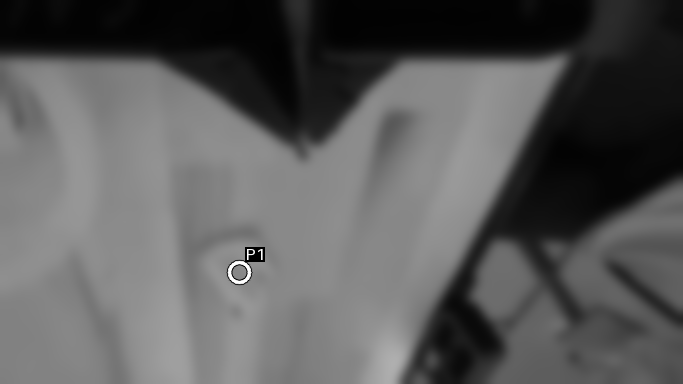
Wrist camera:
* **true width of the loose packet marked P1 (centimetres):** 3
